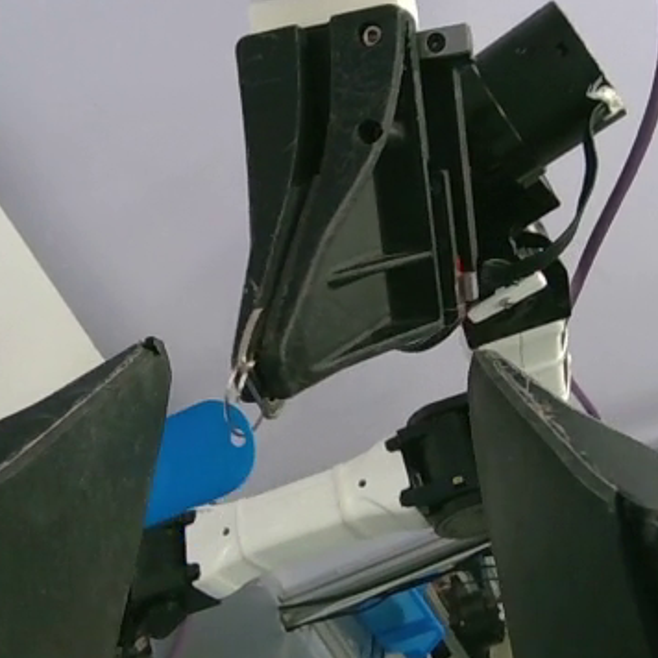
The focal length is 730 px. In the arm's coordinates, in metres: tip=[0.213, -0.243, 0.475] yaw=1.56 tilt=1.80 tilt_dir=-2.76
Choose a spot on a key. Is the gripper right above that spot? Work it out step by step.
Key: pixel (244, 344)
Going straight down, the gripper lands: left of the image
Offset right in the image ≈ 0.000 m
Offset up in the image ≈ 0.024 m
Image right, in the arm's axes = (cos(yaw), sin(yaw)) = (cos(1.56), sin(1.56)) = (0.011, 1.000)
Image up, in the arm's axes = (-sin(yaw), cos(yaw)) = (-1.000, 0.011)
Move = offset right × image right + offset up × image up = 0.000 × (0.011, 1.000) + 0.024 × (-1.000, 0.011) = (-0.024, 0.000) m
Target = tip + move = (0.213, -0.243) + (-0.024, 0.000) = (0.189, -0.243) m
Length of the move = √((-0.024)² + 0.000²) = 0.024 m
Lined up (within 0.02 m)? 0.024 ≥ 0.02, so no
